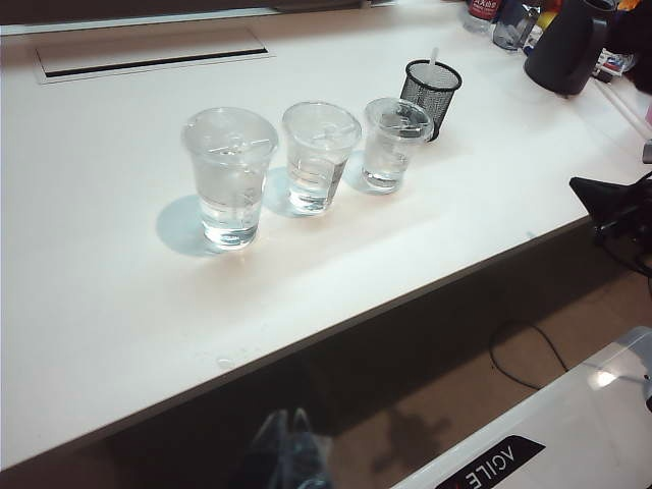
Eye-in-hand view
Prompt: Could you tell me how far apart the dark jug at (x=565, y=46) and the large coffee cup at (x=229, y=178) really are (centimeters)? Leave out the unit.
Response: 81.9

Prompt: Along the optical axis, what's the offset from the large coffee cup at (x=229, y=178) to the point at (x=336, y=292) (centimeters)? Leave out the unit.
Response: 8.5

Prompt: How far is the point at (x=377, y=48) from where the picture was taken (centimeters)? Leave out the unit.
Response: 99.0

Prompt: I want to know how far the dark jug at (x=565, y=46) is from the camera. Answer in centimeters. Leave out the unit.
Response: 94.4

